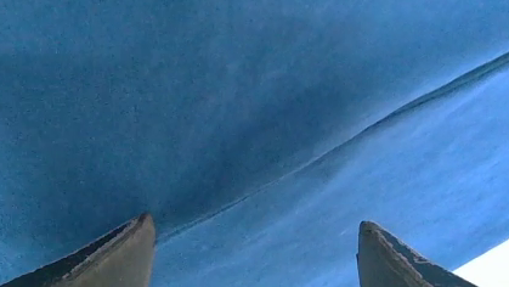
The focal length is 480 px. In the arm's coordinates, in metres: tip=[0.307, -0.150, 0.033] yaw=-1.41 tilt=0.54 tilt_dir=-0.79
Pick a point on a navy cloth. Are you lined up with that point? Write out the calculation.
Navy cloth: pixel (270, 66)
Going straight down, the gripper lands at: (231, 197)
Gap right in the picture ≈ 0.014 m
Gap up in the picture ≈ 0.044 m
Picture right, in the arm's axes = (cos(yaw), sin(yaw)) = (cos(-1.41), sin(-1.41)) = (0.160, -0.987)
Picture up, in the arm's axes = (-sin(yaw), cos(yaw)) = (0.987, 0.160)
Move = gap right · picture right + gap up · picture up = 0.014 · (0.160, -0.987) + 0.044 · (0.987, 0.160) = (0.046, -0.007) m
Target = tip + move = (0.307, -0.150) + (0.046, -0.007) = (0.353, -0.157) m
Length of the move = √(0.046² + (-0.007)²) = 0.047 m
Lined up (within 0.02 m)? 0.047 ≥ 0.02, so no
